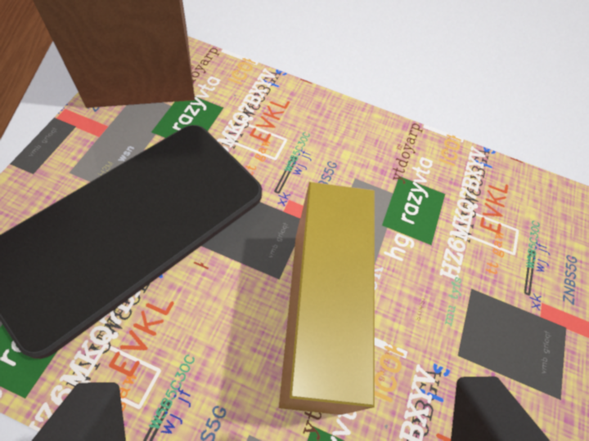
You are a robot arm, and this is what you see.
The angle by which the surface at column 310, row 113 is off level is 0 degrees.
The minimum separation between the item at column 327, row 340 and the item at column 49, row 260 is 3.1 centimetres.
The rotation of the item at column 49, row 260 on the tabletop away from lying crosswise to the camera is 43 degrees.
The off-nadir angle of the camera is 28 degrees.
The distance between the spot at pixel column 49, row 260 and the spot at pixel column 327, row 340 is 15.2 centimetres.
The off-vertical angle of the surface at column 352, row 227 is 90 degrees.
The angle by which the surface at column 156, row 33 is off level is 90 degrees.
